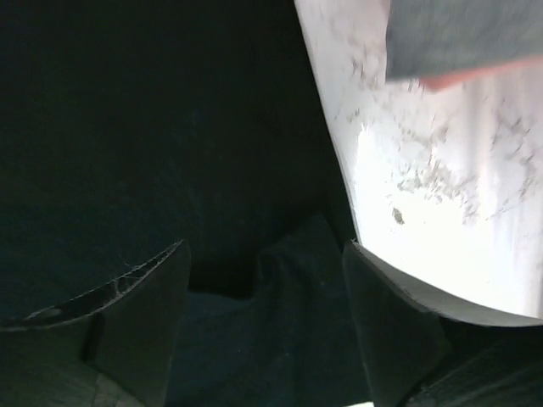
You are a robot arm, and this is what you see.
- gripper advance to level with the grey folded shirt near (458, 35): 1.1cm
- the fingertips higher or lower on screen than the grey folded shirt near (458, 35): lower
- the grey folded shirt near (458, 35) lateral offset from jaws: right: 5.3cm
